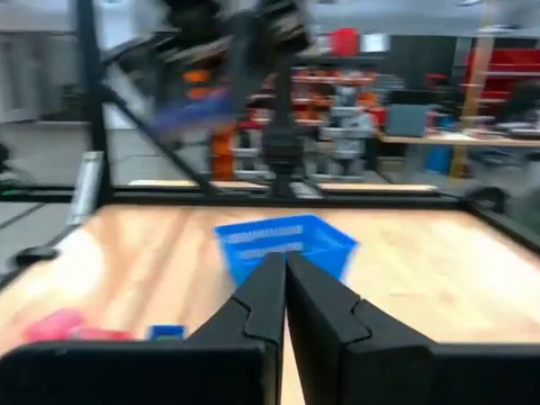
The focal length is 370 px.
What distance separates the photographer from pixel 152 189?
75.6 cm

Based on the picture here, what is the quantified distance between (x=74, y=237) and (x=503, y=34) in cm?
470.3

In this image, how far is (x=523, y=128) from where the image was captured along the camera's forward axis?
8.443 feet

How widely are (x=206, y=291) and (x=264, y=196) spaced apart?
12.84 inches

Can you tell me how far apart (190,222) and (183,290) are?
0.226 meters

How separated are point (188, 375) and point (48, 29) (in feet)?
17.389

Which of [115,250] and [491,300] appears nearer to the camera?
[491,300]

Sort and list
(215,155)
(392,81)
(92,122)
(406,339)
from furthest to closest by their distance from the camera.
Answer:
(392,81) > (215,155) > (92,122) > (406,339)

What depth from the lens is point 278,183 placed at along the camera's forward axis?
2.400 feet

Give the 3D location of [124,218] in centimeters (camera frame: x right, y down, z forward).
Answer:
(-26.5, 2.9, 64.4)

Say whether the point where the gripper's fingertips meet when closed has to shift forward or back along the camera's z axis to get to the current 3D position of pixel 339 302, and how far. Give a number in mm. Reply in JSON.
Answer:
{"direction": "back", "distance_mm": 37}

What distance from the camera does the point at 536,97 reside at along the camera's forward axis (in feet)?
9.854

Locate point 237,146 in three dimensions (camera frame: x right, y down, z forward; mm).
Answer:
(-207, -353, 2303)

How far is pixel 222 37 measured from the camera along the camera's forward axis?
291 mm

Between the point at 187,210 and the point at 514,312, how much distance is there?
52.2cm

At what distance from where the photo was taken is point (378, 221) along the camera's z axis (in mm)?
674

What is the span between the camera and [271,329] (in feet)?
0.202

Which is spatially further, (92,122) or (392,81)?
(392,81)

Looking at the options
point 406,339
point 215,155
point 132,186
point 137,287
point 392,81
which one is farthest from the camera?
point 392,81

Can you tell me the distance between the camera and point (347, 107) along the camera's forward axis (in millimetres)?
2153

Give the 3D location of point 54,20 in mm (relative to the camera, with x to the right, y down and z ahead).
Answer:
(-2553, -2153, 4123)

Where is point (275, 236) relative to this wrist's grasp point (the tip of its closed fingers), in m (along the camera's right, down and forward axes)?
(0.003, 0.029, 0.398)

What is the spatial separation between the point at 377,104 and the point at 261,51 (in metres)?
2.113

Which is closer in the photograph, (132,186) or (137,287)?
(137,287)

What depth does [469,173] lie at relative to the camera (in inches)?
135.22

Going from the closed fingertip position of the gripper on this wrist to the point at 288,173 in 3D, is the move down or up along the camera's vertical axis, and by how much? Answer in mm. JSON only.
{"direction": "up", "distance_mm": 76}

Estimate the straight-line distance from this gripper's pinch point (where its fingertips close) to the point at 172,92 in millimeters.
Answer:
235
